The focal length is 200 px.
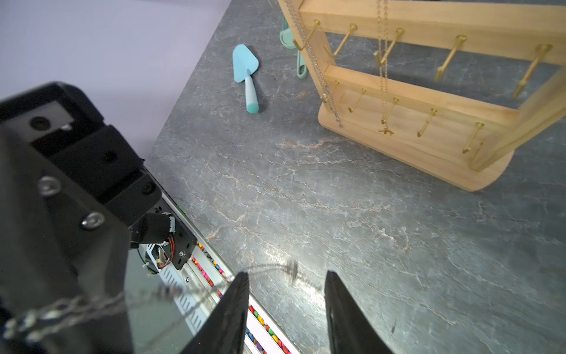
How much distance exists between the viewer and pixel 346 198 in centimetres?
30.9

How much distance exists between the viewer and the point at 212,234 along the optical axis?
411 millimetres

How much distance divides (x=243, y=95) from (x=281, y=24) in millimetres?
184

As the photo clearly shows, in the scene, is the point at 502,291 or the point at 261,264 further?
the point at 261,264

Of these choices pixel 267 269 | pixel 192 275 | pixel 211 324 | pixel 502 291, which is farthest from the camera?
pixel 192 275

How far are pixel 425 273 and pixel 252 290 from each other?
10.19 inches

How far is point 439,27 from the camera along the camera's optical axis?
5.34 inches

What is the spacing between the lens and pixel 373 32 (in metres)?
0.169

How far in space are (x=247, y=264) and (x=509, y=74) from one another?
0.461m

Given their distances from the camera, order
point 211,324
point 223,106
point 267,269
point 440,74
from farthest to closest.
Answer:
point 223,106
point 267,269
point 440,74
point 211,324

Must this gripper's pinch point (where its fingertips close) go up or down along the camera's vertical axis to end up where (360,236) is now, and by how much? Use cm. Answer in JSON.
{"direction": "down", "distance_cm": 3.6}

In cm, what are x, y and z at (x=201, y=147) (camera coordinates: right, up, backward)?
(-20.8, 5.7, -49.7)

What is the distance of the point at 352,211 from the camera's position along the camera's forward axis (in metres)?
0.300

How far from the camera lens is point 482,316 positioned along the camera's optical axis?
214 mm

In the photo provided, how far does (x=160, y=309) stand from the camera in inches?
16.45

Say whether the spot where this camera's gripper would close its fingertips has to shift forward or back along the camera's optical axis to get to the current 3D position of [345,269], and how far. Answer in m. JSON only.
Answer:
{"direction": "forward", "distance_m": 0.190}

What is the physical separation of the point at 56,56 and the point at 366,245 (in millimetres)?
721

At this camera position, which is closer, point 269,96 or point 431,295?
point 431,295

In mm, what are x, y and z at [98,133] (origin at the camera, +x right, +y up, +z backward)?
(-88, 17, -93)

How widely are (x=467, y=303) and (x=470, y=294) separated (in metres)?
0.010

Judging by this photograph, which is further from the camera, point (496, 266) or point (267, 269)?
point (267, 269)

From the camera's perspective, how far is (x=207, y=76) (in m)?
0.568

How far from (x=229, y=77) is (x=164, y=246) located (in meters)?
0.412

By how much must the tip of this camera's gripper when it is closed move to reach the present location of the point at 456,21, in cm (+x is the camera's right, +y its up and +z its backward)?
(11.1, 14.2, -3.3)

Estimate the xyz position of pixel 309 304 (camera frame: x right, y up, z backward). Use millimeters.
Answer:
(38, -184, -294)

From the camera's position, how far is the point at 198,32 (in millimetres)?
618

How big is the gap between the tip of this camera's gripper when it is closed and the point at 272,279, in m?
0.261
